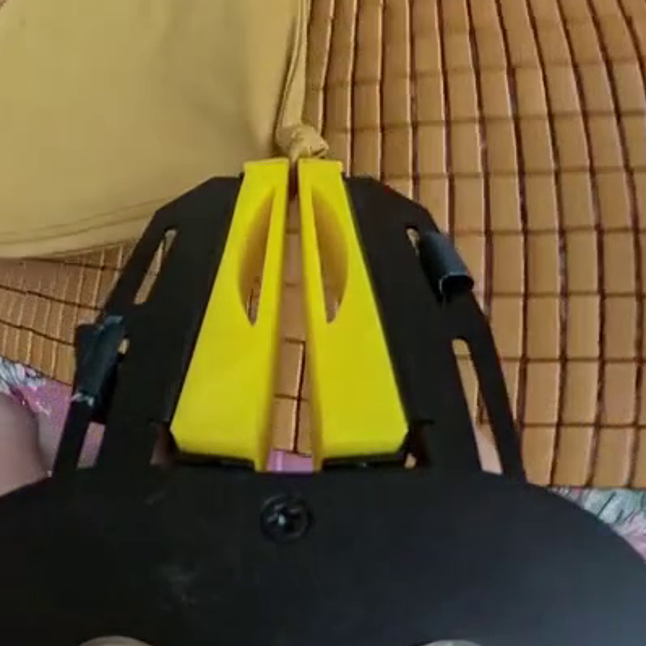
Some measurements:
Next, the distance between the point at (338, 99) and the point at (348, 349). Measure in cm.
29.2 centimeters.
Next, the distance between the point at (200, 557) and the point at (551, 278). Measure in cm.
26.6 centimeters.
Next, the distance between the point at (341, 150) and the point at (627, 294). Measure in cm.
21.8 centimeters.
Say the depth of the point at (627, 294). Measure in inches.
9.7 inches.
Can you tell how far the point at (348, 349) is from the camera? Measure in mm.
76 millimeters.
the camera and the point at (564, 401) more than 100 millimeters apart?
Yes.
